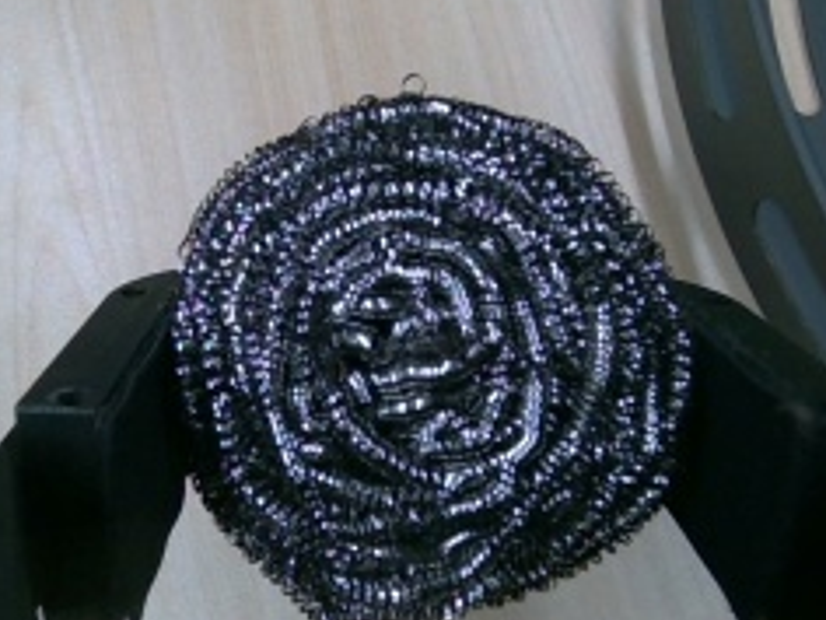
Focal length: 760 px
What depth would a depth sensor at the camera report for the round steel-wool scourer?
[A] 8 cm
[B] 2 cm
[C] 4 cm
[A] 8 cm
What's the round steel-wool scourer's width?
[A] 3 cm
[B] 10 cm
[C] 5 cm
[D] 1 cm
[C] 5 cm
